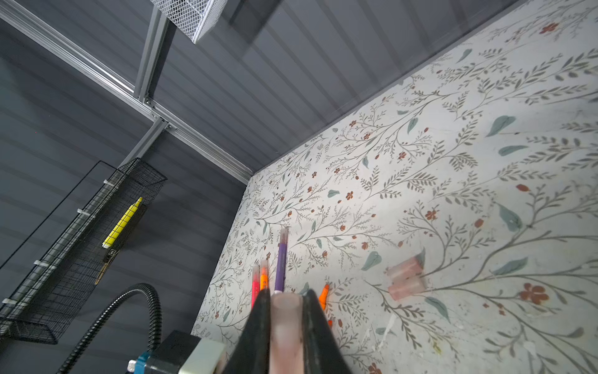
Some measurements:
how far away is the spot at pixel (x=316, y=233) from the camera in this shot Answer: Approx. 0.408 meters
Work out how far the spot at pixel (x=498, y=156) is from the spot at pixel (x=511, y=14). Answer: Approx. 0.250 meters
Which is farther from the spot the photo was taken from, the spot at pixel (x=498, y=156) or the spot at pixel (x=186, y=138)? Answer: The spot at pixel (x=186, y=138)
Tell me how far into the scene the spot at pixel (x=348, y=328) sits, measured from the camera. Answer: Approx. 0.272 meters
